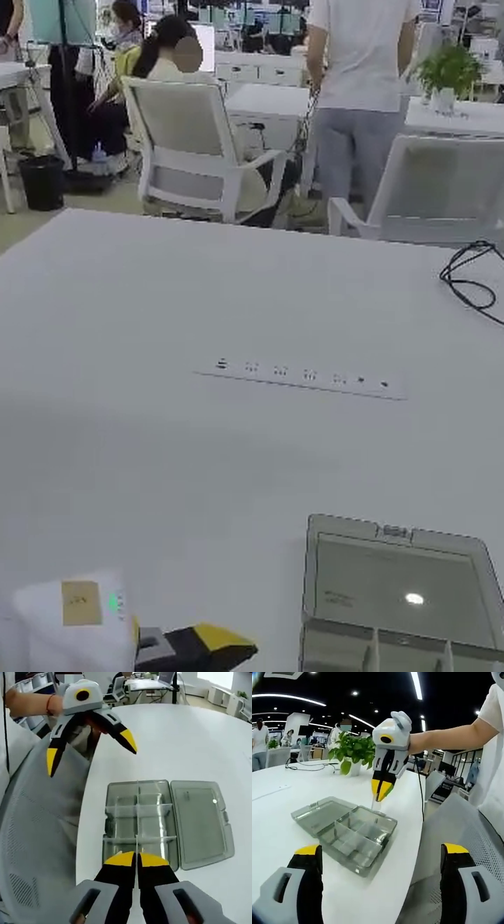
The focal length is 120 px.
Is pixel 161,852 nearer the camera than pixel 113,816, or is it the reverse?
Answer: pixel 161,852
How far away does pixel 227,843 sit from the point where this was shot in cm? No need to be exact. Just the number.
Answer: 15
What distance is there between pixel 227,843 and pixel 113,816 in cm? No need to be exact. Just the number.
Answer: 23
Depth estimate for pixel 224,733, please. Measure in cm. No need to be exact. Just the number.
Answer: 34
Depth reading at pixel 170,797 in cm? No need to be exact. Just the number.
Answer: 21
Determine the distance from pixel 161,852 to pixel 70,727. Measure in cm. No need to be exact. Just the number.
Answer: 30
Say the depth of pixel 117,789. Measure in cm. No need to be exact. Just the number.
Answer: 24
